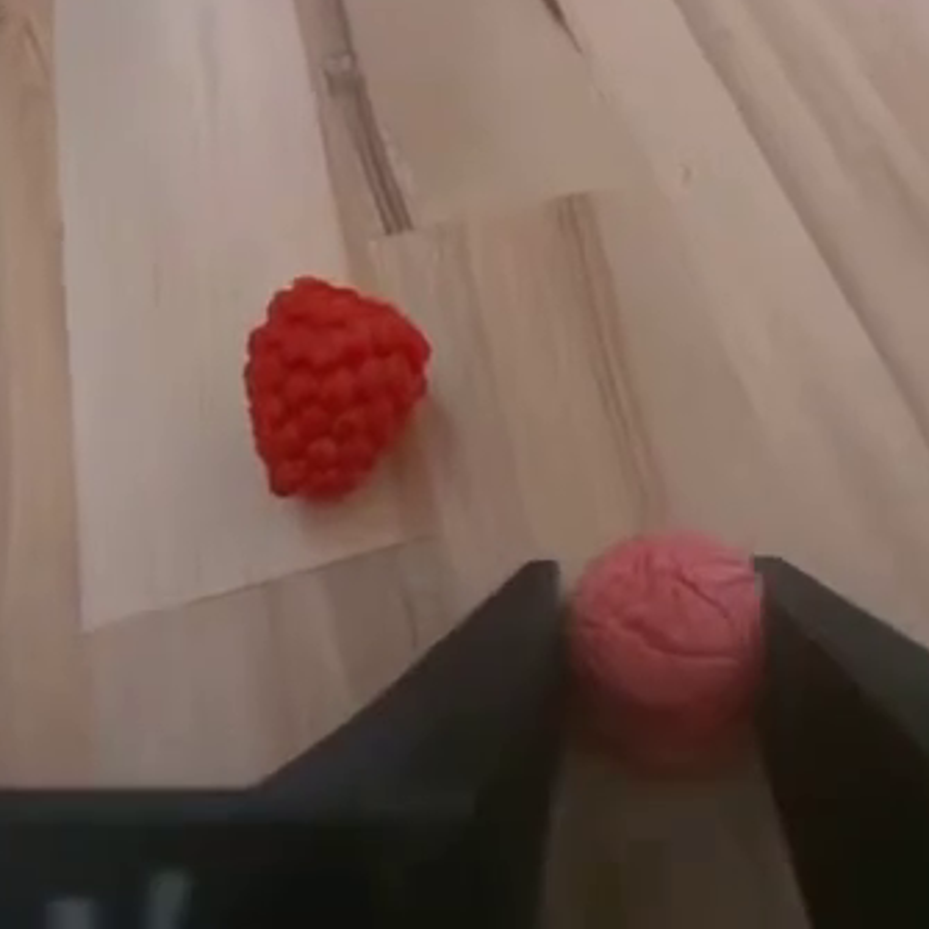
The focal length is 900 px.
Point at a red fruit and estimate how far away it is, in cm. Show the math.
Position in the image: (339, 350)
Edge pixels: (270, 487), (372, 299)
Size in pixels = √((372 - 270)² + (487 - 299)²) = 214 px
Real size ≈ 2.6 cm
Depth = focal length · real size / size in pixels = 900 · 2.6 / 214 = 10.9 cm
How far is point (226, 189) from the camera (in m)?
0.137
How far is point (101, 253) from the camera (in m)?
0.132
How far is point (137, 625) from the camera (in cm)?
10.5
